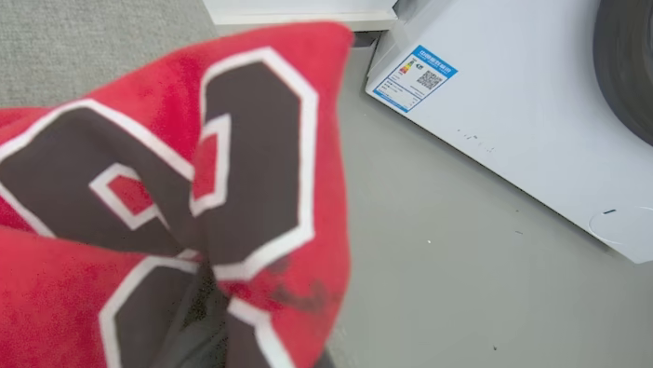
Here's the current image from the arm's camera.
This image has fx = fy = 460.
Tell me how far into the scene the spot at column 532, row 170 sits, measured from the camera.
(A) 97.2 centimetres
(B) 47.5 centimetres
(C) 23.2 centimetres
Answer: A
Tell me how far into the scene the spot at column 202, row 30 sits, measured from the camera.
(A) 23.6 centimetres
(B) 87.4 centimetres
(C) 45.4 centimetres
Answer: A
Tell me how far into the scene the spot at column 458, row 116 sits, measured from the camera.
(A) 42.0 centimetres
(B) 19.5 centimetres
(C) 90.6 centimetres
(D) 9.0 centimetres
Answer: C
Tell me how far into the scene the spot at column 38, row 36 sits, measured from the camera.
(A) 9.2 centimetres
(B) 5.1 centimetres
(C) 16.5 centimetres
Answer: C
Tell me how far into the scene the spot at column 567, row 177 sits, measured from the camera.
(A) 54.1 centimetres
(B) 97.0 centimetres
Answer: B
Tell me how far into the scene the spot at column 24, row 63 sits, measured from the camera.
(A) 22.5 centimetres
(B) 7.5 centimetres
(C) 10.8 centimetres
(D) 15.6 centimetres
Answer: D
